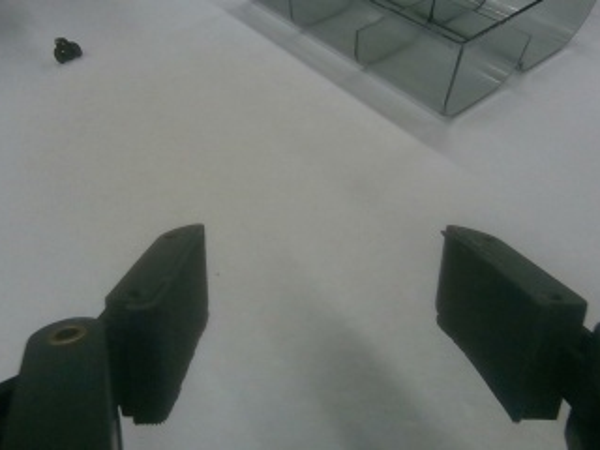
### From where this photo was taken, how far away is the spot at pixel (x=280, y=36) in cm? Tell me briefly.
26.6 cm from the camera.

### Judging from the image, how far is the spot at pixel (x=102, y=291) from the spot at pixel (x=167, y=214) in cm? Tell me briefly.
Close to 4.3 cm.

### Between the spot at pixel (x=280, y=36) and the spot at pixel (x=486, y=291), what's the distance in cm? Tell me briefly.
23.5 cm or so.

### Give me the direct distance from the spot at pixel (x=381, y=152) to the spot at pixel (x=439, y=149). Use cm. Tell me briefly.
I get 2.8 cm.

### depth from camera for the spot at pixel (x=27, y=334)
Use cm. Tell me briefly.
About 15.0 cm from the camera.

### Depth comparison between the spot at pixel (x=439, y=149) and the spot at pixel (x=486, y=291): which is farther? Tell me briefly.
The spot at pixel (x=439, y=149) is the farther one.

